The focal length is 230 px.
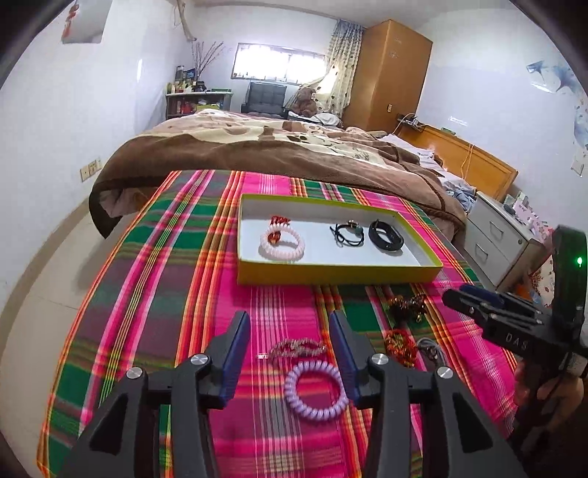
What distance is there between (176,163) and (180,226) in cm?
50.4

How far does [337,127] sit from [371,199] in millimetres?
2413

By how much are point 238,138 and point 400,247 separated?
0.803 metres

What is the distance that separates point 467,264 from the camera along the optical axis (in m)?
0.360

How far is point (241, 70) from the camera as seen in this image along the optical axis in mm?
2107

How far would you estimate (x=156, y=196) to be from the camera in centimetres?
33.6

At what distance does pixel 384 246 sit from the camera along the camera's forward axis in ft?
1.064

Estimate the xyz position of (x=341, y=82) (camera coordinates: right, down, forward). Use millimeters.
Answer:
(632, -2207, 2186)

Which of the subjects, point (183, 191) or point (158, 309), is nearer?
point (158, 309)

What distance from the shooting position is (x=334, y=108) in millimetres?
2432

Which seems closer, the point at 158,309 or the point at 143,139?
the point at 158,309

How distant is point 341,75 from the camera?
2.118 metres

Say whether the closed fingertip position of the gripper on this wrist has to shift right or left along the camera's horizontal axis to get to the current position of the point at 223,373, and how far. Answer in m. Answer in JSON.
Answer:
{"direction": "left", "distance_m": 0.024}

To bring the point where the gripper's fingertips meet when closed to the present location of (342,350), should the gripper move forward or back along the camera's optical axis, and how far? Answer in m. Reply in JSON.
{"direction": "back", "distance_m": 0.042}

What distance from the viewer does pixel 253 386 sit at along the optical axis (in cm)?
15.4

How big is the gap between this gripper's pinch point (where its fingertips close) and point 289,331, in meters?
0.077

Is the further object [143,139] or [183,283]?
[143,139]

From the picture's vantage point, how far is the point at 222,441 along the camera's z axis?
0.372 feet

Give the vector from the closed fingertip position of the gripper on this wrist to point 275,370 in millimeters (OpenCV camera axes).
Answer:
(-13, 58, 37)

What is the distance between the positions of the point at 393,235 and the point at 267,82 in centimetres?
286.4

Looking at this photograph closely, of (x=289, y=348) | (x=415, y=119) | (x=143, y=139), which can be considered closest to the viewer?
(x=289, y=348)

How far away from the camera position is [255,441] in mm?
119

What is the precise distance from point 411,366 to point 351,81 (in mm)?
3119

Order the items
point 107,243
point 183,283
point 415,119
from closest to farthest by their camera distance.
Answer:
1. point 183,283
2. point 107,243
3. point 415,119

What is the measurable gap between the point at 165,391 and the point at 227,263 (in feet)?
0.644

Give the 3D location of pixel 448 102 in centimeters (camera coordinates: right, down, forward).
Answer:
(147.2, -145.3, 134.4)

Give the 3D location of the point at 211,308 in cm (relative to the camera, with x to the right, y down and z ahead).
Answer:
(-7.5, 4.8, 20.0)
